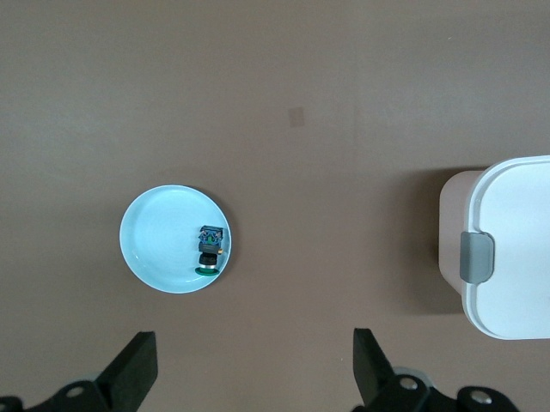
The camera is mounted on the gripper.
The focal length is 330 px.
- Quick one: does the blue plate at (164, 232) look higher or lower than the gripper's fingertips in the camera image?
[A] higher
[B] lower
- A
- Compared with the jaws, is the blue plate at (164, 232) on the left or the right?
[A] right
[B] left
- B
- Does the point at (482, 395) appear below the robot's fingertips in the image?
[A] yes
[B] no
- A
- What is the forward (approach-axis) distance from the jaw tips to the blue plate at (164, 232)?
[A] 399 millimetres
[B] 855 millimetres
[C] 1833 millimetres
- A
